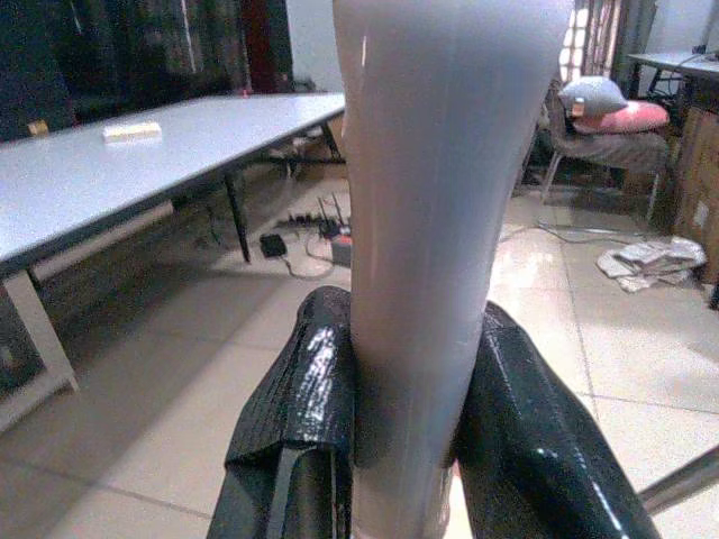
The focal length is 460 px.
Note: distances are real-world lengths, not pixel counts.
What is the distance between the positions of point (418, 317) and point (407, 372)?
10 mm

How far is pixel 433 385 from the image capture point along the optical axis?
6.8 centimetres

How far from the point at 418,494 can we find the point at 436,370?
30 mm

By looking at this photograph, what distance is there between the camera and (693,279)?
144.5 cm

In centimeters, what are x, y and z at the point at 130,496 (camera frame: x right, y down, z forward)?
(-45.4, 44.5, 89.0)

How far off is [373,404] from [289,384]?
0.02m

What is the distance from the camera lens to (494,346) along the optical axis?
76 millimetres

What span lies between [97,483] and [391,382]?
109.1 centimetres

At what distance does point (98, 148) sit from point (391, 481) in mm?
994

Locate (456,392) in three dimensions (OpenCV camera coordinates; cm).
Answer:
(1.4, 1.9, 7.1)

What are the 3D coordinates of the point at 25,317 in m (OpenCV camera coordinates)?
(-0.791, 0.113, 1.067)

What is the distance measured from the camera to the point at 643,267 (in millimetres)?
1462

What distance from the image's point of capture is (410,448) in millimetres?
75

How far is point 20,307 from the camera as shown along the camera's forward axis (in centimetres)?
105.2

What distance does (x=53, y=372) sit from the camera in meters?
1.14

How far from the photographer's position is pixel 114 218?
1.815 feet

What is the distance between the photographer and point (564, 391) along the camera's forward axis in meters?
0.07
